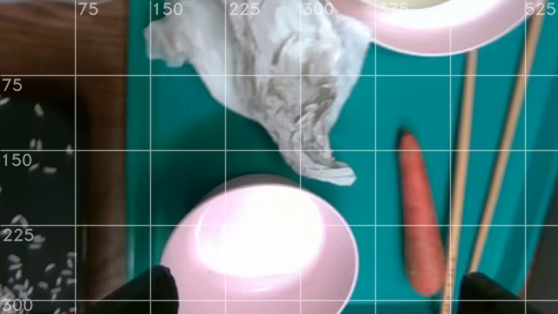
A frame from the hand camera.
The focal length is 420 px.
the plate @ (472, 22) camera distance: 258 mm.
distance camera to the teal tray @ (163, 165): 278 mm.
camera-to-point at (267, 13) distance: 203 mm.
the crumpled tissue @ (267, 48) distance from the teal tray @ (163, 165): 113 mm.
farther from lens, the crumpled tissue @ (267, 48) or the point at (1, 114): The point at (1, 114).
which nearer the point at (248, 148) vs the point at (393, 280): The point at (248, 148).
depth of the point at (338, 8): 240 mm.
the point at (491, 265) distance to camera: 335 mm.
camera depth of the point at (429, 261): 297 mm.
